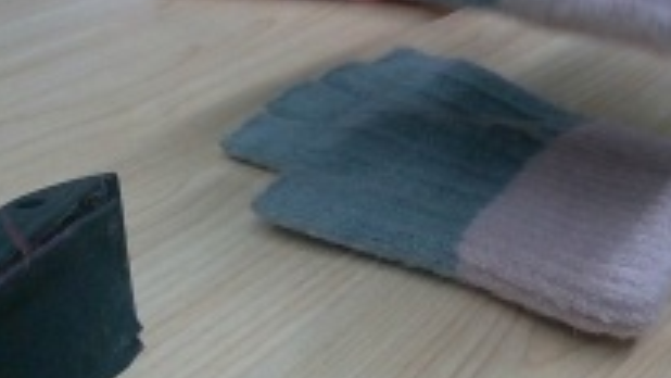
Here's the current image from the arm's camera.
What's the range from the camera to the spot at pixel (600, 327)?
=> 0.160 metres.
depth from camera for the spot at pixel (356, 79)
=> 0.272 metres.
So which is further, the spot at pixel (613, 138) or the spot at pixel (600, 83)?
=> The spot at pixel (600, 83).
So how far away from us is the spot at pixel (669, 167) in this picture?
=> 0.184 metres.
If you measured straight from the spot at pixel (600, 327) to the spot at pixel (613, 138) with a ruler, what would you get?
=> 0.067 metres.
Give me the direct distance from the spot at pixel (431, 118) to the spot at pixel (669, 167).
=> 0.082 metres.
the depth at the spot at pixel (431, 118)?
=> 0.239 metres.
